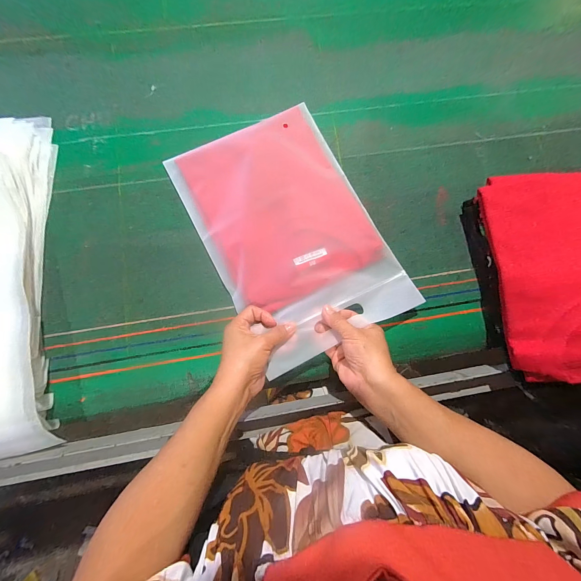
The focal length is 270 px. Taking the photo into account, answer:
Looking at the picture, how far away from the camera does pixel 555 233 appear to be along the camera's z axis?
35.5 centimetres

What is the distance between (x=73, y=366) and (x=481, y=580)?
18.62 inches

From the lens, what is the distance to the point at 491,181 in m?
0.400

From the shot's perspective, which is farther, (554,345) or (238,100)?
(238,100)

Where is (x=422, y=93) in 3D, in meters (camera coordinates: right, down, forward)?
(0.230, -0.341, 0.466)

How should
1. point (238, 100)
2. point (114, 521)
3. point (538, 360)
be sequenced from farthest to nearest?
point (238, 100) → point (538, 360) → point (114, 521)

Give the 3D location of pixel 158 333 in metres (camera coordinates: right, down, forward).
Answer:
(-0.189, 0.062, 0.387)

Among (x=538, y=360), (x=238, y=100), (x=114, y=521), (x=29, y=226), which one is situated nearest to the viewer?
(x=114, y=521)

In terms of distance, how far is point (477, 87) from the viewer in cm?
47.6

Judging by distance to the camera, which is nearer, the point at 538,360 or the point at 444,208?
the point at 538,360

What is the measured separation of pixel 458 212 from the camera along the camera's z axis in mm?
429

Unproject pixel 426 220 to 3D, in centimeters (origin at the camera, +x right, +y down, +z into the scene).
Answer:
(21.6, -11.0, 42.7)

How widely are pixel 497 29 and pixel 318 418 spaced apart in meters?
0.777

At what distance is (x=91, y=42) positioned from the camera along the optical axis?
0.454 metres

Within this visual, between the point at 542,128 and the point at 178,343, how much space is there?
0.679 m

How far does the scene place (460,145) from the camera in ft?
1.482

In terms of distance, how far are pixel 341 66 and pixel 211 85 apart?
0.228m

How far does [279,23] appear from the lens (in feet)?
1.556

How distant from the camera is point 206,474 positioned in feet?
0.943

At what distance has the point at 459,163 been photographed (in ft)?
1.480

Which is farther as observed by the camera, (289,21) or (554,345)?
(289,21)

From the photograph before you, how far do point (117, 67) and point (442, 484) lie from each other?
71.9 centimetres

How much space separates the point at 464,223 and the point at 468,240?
2.8cm
